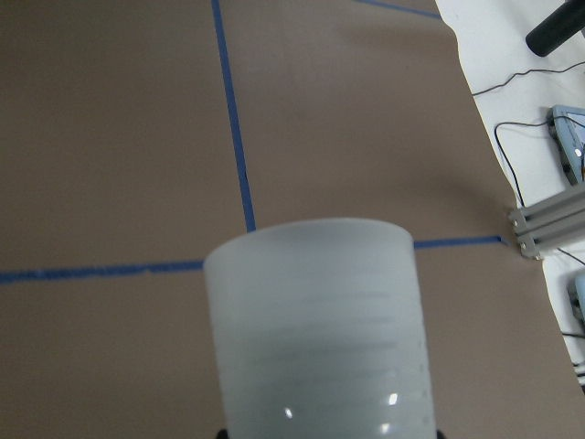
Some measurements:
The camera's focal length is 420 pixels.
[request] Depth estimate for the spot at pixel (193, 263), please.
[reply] Around 39 centimetres.
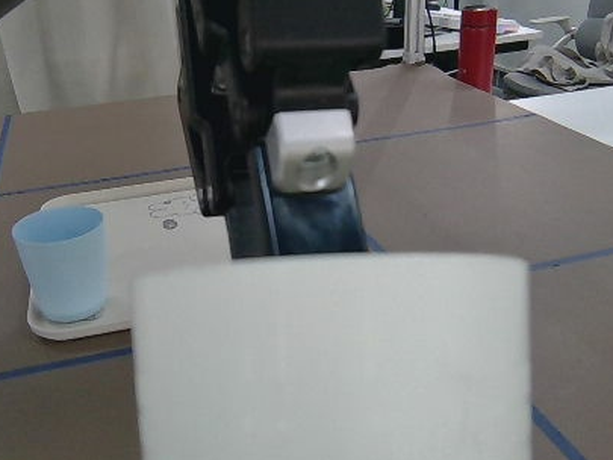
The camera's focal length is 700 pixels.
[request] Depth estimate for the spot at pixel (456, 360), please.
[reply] Around 10 centimetres.
